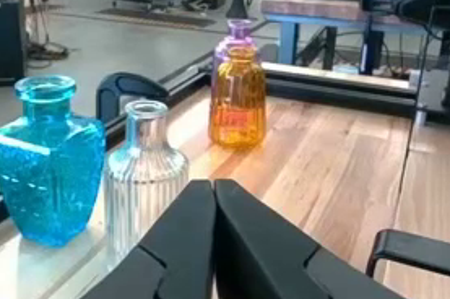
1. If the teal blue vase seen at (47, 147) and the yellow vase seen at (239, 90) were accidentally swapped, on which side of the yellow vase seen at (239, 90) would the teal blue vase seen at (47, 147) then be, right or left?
right
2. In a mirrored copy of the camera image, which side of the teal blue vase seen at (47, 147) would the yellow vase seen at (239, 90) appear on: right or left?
left
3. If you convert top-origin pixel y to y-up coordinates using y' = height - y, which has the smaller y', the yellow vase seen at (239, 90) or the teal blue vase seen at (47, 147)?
the teal blue vase
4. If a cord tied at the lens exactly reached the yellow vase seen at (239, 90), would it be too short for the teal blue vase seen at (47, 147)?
no
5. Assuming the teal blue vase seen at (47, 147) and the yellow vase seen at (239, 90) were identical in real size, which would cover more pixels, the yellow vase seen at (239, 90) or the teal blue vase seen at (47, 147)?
the teal blue vase
